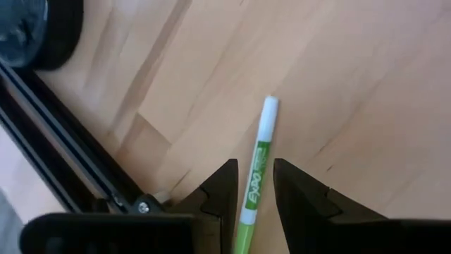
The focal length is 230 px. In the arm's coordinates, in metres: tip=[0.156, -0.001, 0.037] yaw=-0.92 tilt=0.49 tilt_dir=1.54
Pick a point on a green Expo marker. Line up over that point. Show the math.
Green Expo marker: at (268, 116)
Going straight down, the gripper lands at: (271, 153)
Gap right in the image: about -0.002 m
Gap up in the image: about 0.025 m
Image right, in the arm's axes = (cos(yaw), sin(yaw)) = (cos(-0.92), sin(-0.92)) = (0.606, -0.796)
Image up, in the arm's axes = (-sin(yaw), cos(yaw)) = (0.796, 0.606)
Move = gap right * image right + gap up * image up = -0.002 * (0.606, -0.796) + 0.025 * (0.796, 0.606) = (0.019, 0.017) m
Goal = tip + move = (0.156, -0.001) + (0.019, 0.017) = (0.175, 0.016) m
Distance to move = sqrt(0.019^2 + 0.017^2) = 0.025 m
Lined up to begin with (within 0.02 m)? 0.025 >= 0.02, so no
